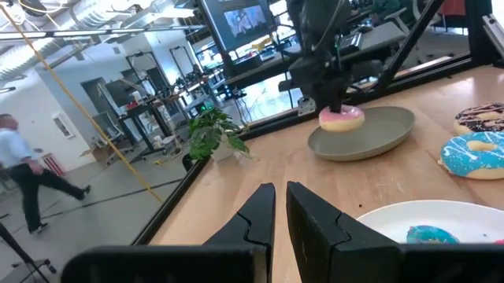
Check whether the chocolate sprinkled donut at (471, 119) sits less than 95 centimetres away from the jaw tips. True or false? True.
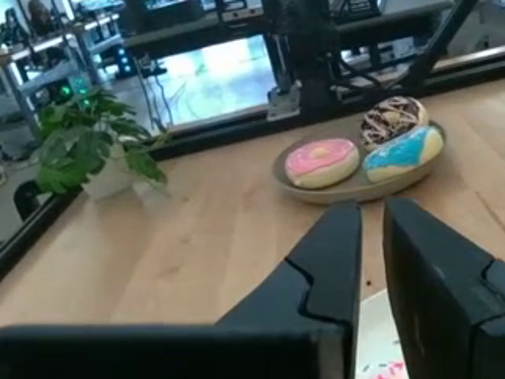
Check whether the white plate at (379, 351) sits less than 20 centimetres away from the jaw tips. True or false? False.
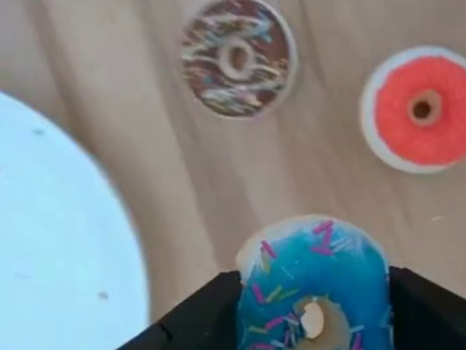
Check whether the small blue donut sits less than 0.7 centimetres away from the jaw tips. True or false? False.
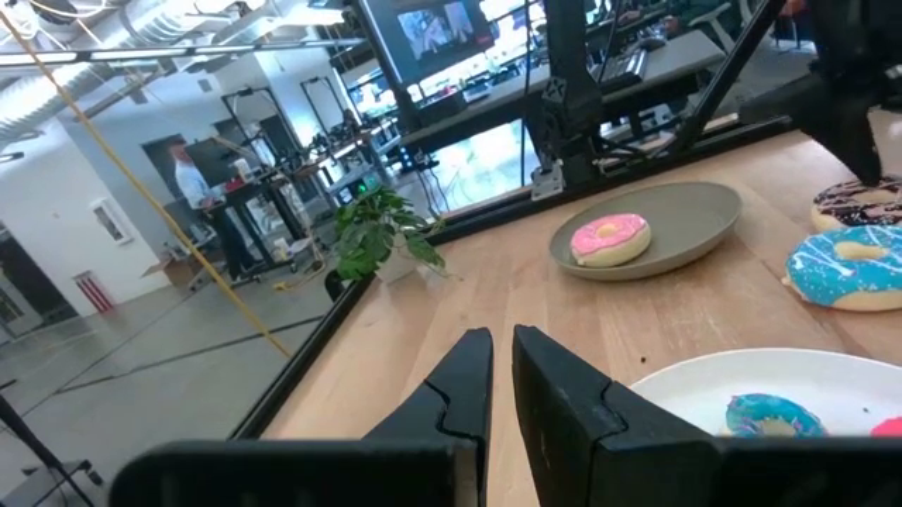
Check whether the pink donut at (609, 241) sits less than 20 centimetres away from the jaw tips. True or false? False.
